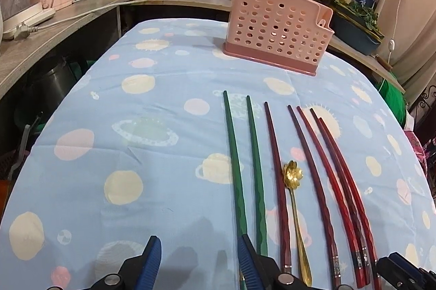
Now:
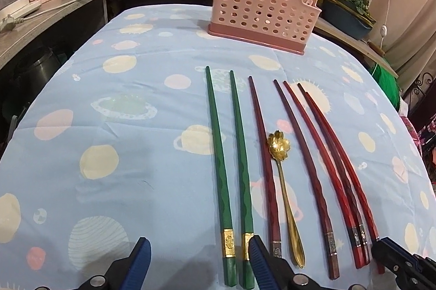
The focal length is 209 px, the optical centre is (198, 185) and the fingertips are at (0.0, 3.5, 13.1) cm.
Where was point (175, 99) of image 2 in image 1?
[195, 126]
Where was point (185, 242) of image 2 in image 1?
[205, 266]
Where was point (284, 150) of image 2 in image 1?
[297, 180]
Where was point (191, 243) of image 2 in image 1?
[210, 267]
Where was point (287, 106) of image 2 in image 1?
[300, 133]
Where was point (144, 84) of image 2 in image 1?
[164, 108]
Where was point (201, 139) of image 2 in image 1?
[221, 167]
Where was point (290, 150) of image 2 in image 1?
[302, 179]
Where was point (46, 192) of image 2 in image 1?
[70, 214]
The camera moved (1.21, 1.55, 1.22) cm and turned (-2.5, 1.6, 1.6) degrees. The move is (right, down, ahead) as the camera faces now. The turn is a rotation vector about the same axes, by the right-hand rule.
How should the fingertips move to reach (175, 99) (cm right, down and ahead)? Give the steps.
Same point in image 1: (195, 126)
Lens distortion: too large to triangulate
Depth by eye ≈ 19.8 cm
Right of the camera ≈ -2.3 cm
Down from the camera ≈ -8.7 cm
From the fingertips = (right, down, depth) − fingertips = (-2.3, -8.7, 19.8) − (0.0, 3.5, 13.1) = (-2.3, -12.2, 6.7) cm
Between the fingers? no
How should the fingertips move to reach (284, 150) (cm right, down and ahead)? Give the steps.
Same point in image 1: (297, 180)
Lens distortion: too large to triangulate
Depth by eye ≈ 17.3 cm
Right of the camera ≈ 7.7 cm
Down from the camera ≈ -3.1 cm
From the fingertips = (right, down, depth) − fingertips = (7.7, -3.1, 17.3) − (0.0, 3.5, 13.1) = (7.7, -6.6, 4.2) cm
Between the fingers? no
